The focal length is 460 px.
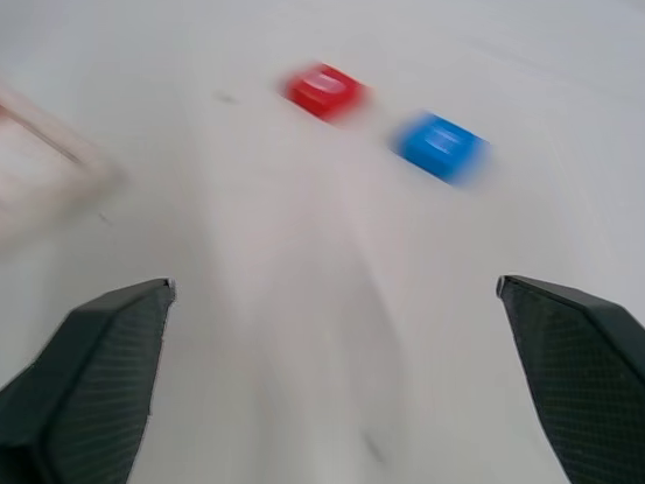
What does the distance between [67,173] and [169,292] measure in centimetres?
12.1

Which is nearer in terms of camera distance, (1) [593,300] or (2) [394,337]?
(1) [593,300]

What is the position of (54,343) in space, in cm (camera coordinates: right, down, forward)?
(-4.0, 1.5, 6.7)

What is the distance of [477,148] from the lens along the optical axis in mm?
234

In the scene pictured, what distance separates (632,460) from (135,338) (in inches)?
3.10

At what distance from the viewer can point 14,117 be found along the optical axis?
20.9 centimetres

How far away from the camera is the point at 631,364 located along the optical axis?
64 millimetres

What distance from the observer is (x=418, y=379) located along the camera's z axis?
15.0 cm

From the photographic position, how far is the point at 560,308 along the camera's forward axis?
0.081 metres

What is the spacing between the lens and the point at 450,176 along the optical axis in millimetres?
222

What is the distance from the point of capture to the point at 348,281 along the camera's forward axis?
177mm

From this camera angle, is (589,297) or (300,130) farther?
(300,130)

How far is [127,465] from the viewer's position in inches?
3.01

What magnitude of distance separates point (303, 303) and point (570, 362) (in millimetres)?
104

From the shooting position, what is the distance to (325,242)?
0.623 ft

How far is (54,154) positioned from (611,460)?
216mm

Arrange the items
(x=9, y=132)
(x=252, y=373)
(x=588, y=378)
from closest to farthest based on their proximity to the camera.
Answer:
(x=588, y=378), (x=252, y=373), (x=9, y=132)

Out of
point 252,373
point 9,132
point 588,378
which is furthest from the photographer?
point 9,132

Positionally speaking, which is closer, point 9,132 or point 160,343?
point 160,343

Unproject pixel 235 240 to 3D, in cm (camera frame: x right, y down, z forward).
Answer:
(-3.5, 0.0, 18.5)

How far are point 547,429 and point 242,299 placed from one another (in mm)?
110

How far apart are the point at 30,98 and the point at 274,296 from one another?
157 mm

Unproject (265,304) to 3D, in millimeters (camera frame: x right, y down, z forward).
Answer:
(-21, 23, 166)
